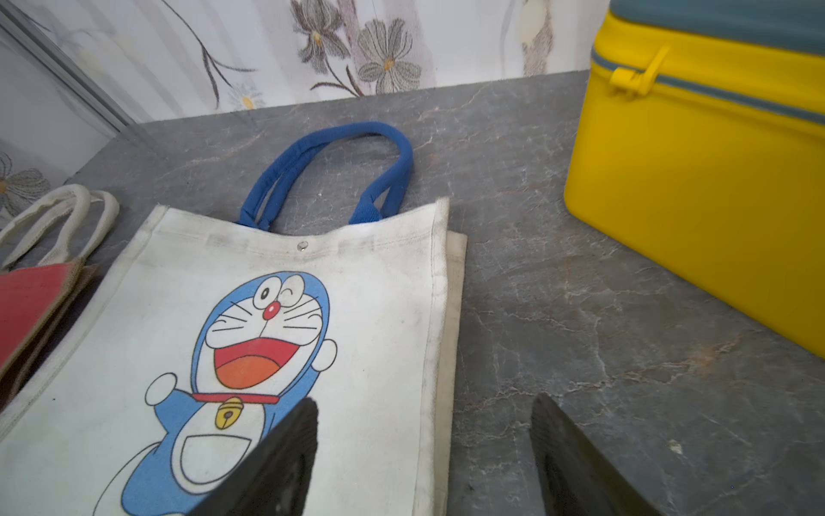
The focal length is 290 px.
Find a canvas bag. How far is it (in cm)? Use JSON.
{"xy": [362, 285], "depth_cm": 25.1}
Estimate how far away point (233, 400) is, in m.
0.219
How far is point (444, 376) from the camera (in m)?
0.214
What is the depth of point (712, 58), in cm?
13.2
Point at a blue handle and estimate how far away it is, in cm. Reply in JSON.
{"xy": [279, 176], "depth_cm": 37.3}
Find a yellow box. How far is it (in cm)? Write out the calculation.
Position in the image: (697, 176)
Edges: (693, 283), (740, 42)
Apparent size = √((740 - 693)² + (283 - 42)²) = 246 px
Physical size ≈ 14.7 cm
Distance from the camera = focal length · physical size / apparent size = 290 · 14.7 / 246 = 17.3 cm
